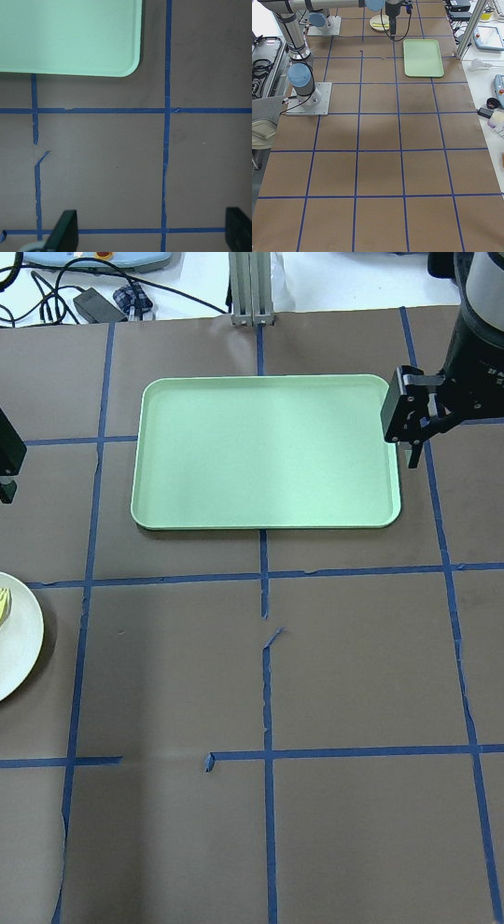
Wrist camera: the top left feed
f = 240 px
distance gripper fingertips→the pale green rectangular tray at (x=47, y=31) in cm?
38.4
